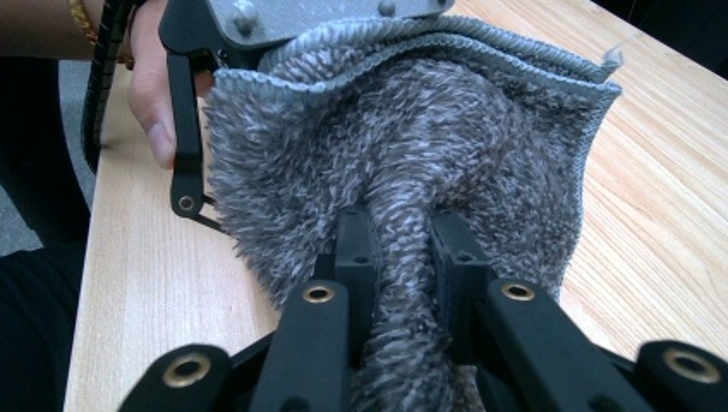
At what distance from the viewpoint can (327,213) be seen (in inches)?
3.73

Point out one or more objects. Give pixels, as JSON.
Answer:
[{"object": "cloth", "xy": [412, 129]}]

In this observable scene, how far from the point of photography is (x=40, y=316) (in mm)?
244

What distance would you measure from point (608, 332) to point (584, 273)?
3.6 cm

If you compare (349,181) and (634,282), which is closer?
(349,181)

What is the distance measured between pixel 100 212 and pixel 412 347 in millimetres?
234

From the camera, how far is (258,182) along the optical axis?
92mm

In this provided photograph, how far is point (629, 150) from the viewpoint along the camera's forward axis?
307 millimetres

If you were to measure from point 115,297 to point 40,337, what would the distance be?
0.091 m

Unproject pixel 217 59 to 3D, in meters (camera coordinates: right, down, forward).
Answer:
(-0.049, -0.049, 0.124)

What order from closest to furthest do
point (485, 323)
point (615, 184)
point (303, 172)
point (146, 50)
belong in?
point (485, 323) → point (303, 172) → point (146, 50) → point (615, 184)

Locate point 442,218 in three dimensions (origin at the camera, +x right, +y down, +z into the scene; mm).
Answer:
(19, 3, 89)

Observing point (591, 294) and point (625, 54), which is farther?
point (625, 54)

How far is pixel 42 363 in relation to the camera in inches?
8.86

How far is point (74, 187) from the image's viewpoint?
1.319ft

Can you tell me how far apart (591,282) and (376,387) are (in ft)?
0.663

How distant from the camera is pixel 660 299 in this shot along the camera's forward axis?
0.218 meters

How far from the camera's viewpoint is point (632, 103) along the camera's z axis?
0.353 metres
